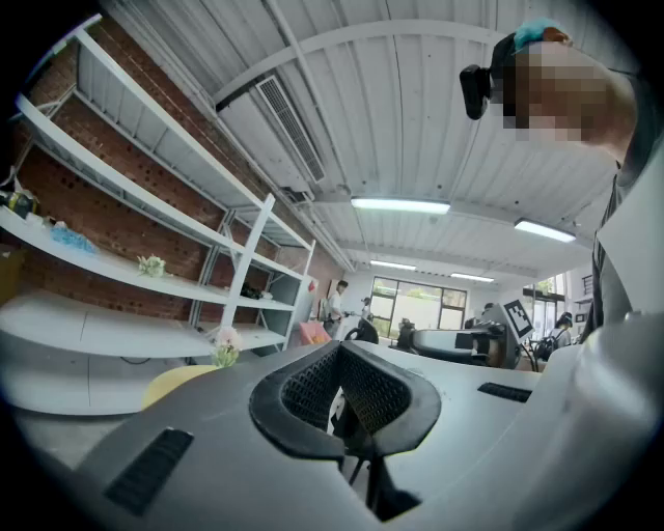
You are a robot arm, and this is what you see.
- Out of the surface at x=476, y=299 and the surface at x=392, y=158, which is closer in?
Options: the surface at x=476, y=299 | the surface at x=392, y=158
- the surface at x=392, y=158
- What's nearer the camera in this picture, the surface at x=198, y=187 or the surface at x=371, y=211?
Options: the surface at x=371, y=211 | the surface at x=198, y=187
- the surface at x=198, y=187
- What's the z-distance of the surface at x=475, y=269 from the camera?
Options: 1.94 m | 8.95 m | 3.23 m | 5.37 m
- 3.23 m
- Which is farther out, the surface at x=303, y=192 or the surface at x=425, y=302?
Options: the surface at x=425, y=302 | the surface at x=303, y=192
- the surface at x=425, y=302
- Please compute the straight-line distance between the surface at x=371, y=211 and the surface at x=303, y=192.
Options: 1.28 m | 2.15 m
- 1.28 m
- Can you estimate how far the surface at x=475, y=269 is from the surface at x=198, y=187?
Options: 9.47 m | 1.71 m | 5.36 m | 3.03 m
- 5.36 m
